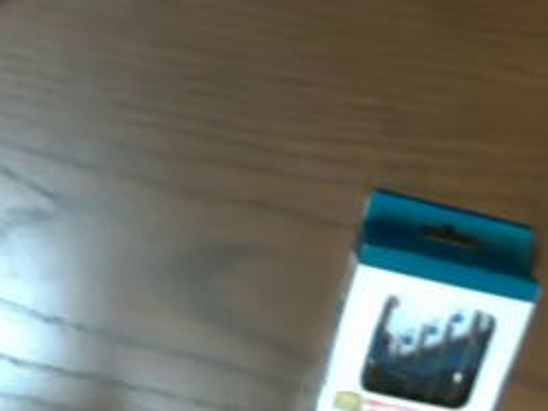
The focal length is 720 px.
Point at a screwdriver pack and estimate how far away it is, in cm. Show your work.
Location: (440, 286)
Edge pixels: (331, 349), (496, 401)
Span in the image = sqrt((496 - 331)^2 + (401 - 349)^2) = 173 px
True span: about 7.5 cm
Distance = focal length * true span / span in the image = 720 * 7.5 / 173 = 31.2 cm
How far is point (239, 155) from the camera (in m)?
0.286
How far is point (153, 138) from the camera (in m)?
0.280
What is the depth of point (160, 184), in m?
0.286
